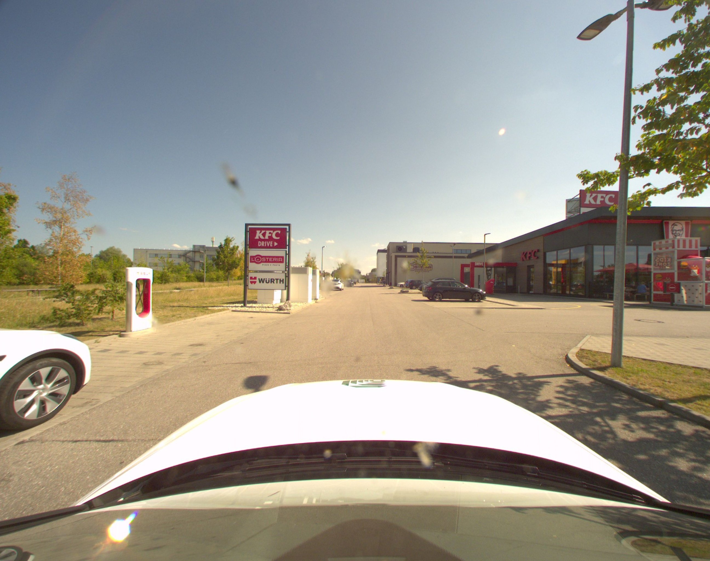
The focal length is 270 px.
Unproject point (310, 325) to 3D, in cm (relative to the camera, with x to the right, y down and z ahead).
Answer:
(-169, 158, 908)

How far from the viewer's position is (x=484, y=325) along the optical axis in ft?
28.7

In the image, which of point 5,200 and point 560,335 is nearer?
point 560,335

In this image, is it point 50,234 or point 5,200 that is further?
point 50,234

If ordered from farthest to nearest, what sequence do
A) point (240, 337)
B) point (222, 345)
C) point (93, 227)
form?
1. point (93, 227)
2. point (240, 337)
3. point (222, 345)

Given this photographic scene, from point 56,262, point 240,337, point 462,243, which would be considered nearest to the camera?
point 240,337

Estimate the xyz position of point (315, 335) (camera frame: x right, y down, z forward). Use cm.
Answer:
(-124, 155, 735)

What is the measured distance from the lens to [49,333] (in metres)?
3.11

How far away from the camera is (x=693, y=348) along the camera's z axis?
19.9ft

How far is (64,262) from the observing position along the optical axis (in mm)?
20187

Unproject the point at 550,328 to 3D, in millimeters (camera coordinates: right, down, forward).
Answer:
(5910, 1512, 8258)

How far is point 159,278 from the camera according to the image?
3626cm

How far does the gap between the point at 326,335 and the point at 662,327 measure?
10.9 meters

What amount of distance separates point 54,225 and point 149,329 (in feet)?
71.6

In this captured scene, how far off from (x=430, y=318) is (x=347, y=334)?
4.04m

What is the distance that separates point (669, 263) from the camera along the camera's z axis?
15892 millimetres

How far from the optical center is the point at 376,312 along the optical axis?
1211 centimetres

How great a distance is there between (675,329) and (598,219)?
50.5ft

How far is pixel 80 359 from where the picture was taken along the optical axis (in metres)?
3.31

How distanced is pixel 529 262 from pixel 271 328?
1107 inches

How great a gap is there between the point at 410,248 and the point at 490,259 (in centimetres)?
2119

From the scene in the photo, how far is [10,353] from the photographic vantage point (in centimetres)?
262

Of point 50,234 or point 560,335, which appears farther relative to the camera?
point 50,234
